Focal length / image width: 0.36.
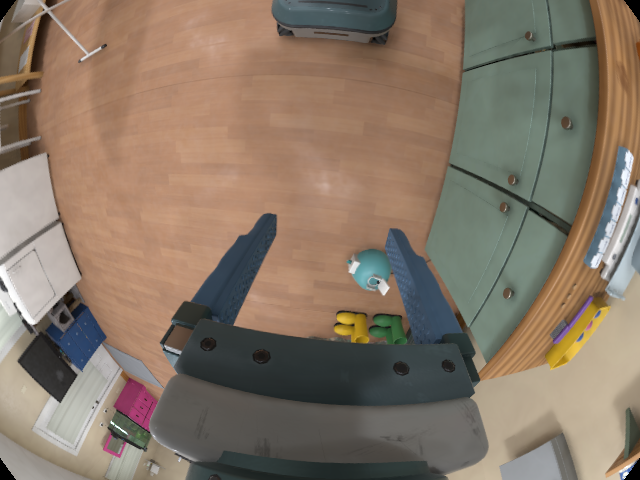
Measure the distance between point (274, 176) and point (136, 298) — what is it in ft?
5.896

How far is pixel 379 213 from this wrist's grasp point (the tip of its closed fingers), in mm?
1034

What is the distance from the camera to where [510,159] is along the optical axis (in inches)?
20.10

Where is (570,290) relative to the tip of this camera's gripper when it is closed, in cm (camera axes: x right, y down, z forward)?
(60.9, 13.1, 15.7)

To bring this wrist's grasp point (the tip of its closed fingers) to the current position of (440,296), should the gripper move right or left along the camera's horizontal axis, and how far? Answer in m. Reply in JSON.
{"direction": "right", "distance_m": 0.047}

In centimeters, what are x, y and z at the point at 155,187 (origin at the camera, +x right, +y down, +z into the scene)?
(-99.9, -31.9, 114.9)

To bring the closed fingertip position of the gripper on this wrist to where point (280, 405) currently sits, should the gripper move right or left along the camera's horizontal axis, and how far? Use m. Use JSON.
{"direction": "left", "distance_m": 0.018}

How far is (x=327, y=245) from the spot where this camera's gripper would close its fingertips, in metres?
1.089

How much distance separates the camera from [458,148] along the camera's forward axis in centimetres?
83.1

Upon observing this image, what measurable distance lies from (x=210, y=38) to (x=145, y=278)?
1747mm

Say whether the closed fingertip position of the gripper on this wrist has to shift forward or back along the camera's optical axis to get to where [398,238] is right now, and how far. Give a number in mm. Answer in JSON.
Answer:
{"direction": "back", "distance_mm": 19}

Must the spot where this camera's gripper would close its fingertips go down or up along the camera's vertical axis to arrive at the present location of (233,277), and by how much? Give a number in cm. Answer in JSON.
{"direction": "down", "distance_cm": 2.3}

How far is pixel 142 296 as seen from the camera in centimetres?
162.3

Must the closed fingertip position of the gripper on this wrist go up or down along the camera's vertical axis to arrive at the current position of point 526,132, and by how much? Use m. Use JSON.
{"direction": "up", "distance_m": 0.297}

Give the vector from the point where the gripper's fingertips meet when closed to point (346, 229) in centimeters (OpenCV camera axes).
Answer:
(12.9, -4.8, 103.7)

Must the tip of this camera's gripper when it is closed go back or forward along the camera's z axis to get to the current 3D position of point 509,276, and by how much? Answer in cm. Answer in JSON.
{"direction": "forward", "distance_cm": 33.6}

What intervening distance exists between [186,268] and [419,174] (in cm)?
153.8

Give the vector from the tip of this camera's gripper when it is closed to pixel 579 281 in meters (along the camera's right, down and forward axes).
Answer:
(0.637, 0.110, 0.144)

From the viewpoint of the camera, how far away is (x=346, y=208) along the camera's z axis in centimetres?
115.2

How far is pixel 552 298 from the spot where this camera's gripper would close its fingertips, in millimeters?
575
